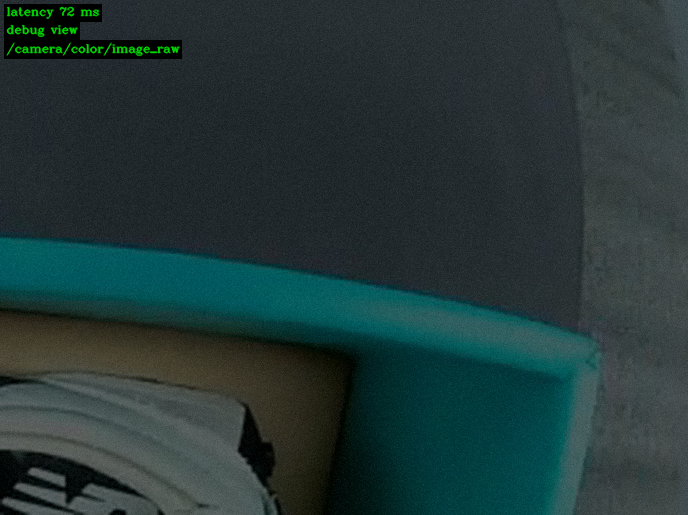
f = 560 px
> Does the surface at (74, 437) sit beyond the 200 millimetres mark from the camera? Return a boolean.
False
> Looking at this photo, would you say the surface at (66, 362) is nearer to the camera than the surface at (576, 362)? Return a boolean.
False
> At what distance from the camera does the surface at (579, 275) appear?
279 millimetres.
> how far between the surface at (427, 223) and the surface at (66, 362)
It's about 166 millimetres.
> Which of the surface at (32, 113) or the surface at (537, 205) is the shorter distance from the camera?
I'd say the surface at (32, 113).
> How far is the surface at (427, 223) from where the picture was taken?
Approximately 252 millimetres.
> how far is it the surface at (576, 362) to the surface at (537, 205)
Roughly 189 millimetres in a straight line.
